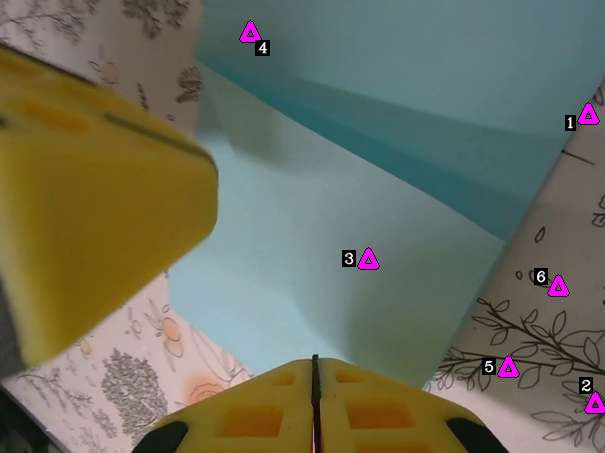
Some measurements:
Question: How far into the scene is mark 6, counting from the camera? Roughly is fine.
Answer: 8 centimetres

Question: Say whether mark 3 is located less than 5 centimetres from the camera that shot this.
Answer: no

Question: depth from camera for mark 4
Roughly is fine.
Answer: 10 centimetres

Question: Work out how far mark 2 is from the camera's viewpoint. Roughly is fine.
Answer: 8 centimetres

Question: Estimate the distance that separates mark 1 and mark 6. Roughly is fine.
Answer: 3 centimetres

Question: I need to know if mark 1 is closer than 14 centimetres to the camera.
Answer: yes

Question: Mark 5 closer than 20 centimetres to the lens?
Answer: yes

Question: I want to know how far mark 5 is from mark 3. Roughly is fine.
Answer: 4 centimetres

